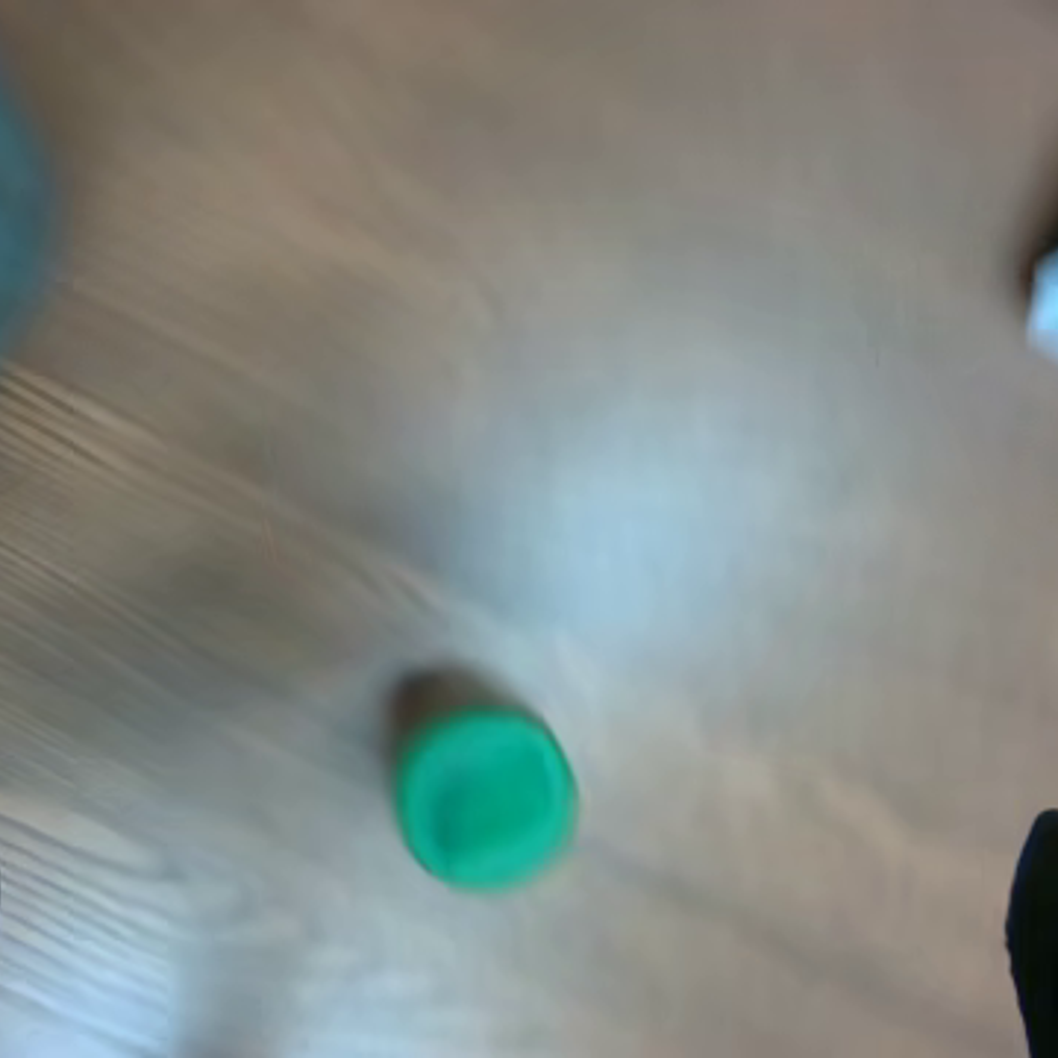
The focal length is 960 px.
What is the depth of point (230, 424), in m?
0.421
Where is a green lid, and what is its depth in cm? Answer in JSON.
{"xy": [486, 777], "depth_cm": 34.6}
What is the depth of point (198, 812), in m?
0.421
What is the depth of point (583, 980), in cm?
43.5
